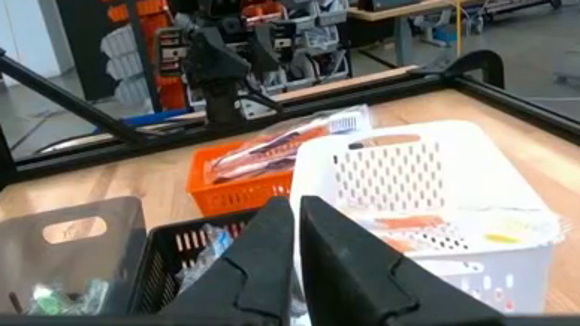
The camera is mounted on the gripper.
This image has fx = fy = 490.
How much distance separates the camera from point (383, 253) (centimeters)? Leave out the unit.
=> 7.7
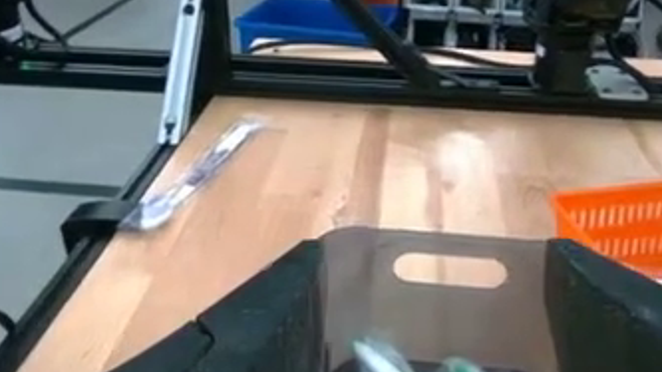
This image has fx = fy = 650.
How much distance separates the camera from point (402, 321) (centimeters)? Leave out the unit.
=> 34.6
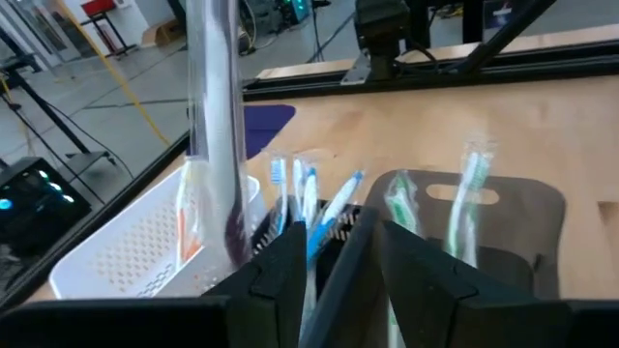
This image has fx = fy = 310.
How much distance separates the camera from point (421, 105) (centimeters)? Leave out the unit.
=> 51.0
